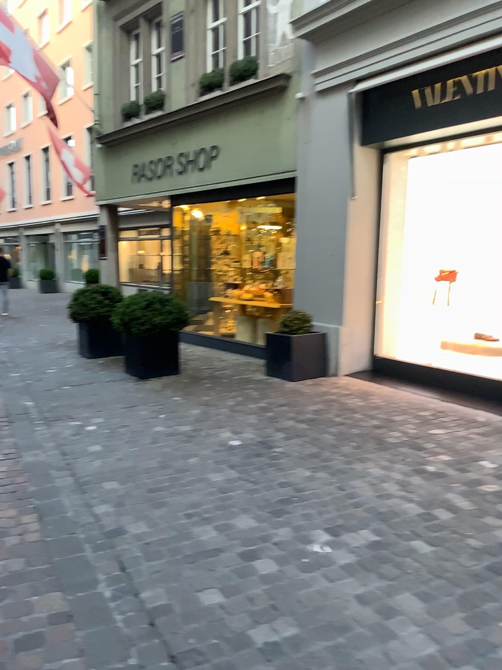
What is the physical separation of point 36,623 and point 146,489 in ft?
4.02

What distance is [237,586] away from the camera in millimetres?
2271

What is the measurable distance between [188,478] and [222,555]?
36.1 inches

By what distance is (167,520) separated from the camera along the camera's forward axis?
2850mm

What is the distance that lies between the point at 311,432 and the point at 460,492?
135cm

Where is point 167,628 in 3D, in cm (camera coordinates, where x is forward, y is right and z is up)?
(202, -30, -109)

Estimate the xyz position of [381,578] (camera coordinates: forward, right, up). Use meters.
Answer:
(2.32, 0.55, -1.04)

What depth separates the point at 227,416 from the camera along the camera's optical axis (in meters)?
4.70

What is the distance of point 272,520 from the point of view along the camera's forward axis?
9.36 feet

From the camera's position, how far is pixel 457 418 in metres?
4.53

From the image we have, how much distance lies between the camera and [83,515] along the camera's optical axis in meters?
2.90

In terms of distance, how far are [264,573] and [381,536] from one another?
2.15 feet

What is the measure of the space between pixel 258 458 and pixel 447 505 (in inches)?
49.3

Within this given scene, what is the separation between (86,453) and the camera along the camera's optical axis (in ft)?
12.6

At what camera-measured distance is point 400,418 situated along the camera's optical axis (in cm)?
455

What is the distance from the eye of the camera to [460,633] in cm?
198

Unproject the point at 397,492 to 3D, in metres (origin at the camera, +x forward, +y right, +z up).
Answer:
(3.19, 0.84, -0.94)
